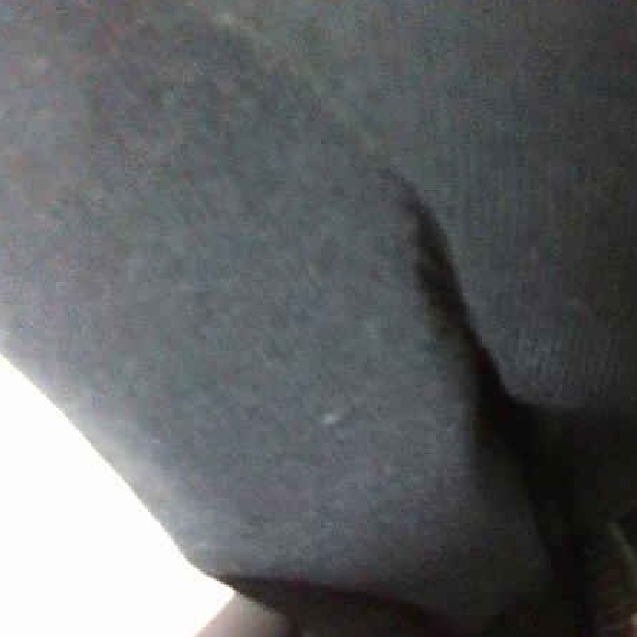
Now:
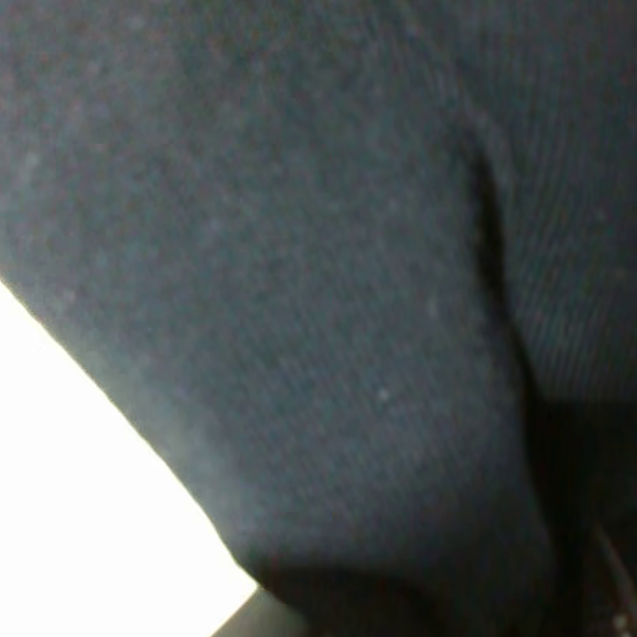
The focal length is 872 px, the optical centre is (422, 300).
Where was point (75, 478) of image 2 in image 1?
out of view
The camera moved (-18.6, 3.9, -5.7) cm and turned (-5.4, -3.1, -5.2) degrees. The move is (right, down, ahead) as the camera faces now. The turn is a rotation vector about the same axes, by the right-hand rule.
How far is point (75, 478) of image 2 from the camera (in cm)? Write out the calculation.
In image 1: out of view, so can't triangulate
Depth by eye ≈ 20.1 cm
